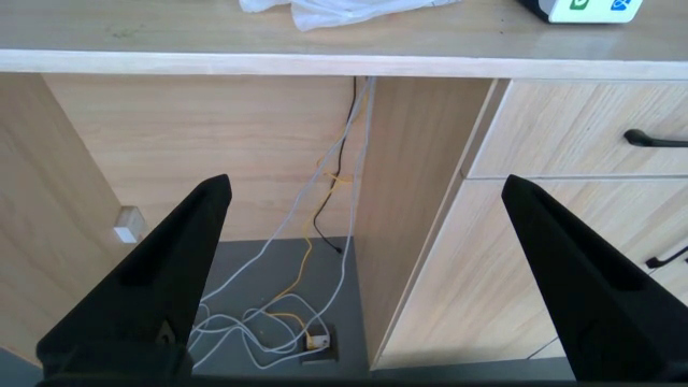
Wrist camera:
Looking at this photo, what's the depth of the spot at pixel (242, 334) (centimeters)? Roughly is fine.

I'd say 113cm.

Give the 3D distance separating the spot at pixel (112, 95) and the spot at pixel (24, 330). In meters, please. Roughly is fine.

I'd say 0.55m.

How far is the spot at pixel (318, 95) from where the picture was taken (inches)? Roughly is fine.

35in from the camera.

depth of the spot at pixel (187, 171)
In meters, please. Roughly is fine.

I'd say 1.06m.

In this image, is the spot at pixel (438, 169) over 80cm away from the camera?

No.

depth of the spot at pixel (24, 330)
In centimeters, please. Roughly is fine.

Maybe 78cm.

